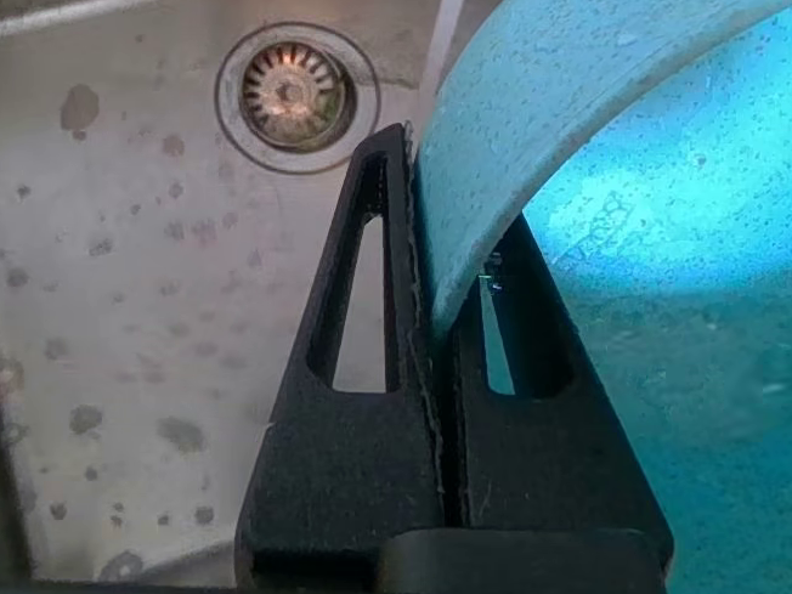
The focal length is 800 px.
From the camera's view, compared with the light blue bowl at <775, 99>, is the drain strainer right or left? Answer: left
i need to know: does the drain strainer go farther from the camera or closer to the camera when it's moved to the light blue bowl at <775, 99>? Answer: closer
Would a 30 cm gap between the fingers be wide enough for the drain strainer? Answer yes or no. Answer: yes
